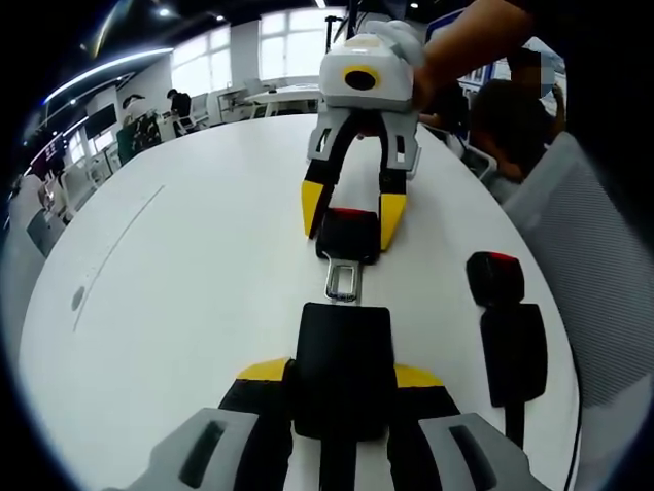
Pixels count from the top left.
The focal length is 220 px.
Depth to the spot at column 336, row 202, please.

24.3 cm

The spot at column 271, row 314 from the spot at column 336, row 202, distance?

14.5 cm

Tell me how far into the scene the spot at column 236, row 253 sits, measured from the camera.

19.1 cm

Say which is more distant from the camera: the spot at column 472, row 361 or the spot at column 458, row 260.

The spot at column 458, row 260

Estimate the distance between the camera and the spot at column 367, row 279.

16.8 cm

